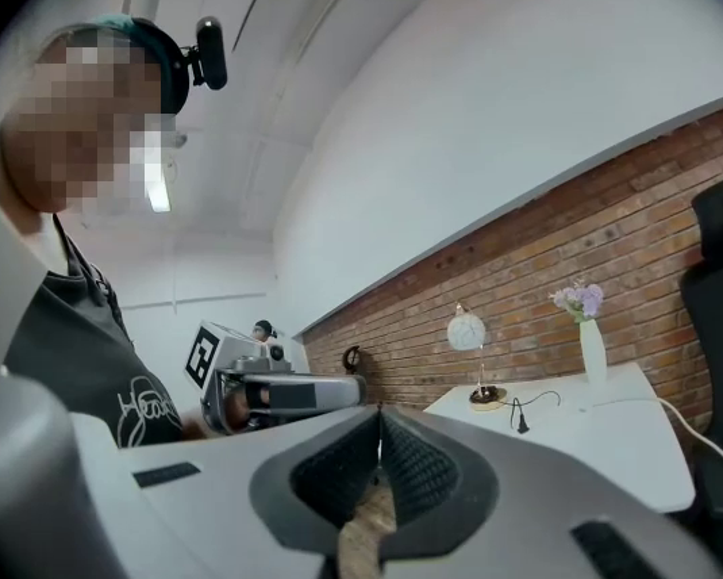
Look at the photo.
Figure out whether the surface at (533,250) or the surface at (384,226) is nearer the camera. surface at (533,250)
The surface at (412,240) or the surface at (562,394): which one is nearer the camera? surface at (562,394)
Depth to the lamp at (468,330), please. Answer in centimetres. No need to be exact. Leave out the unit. 59
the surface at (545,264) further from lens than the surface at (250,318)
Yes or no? No.
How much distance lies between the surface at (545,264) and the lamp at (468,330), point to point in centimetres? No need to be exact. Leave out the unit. 42
